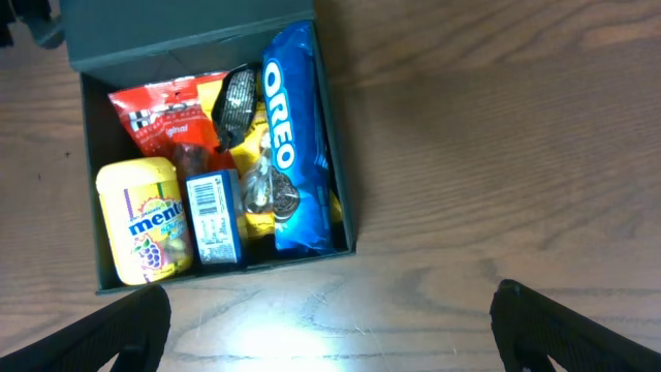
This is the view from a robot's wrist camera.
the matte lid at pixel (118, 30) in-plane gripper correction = Left: 172 millimeters, up: 73 millimeters
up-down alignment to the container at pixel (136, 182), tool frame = Down: 28 millimeters
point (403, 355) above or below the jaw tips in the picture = Below
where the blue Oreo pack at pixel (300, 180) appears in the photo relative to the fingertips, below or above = Above
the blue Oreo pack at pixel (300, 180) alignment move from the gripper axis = Left: 20 millimeters, down: 25 millimeters
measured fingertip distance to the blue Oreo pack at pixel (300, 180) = 149 millimeters
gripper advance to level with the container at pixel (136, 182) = 148 millimeters
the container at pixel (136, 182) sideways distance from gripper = Left: 139 millimeters
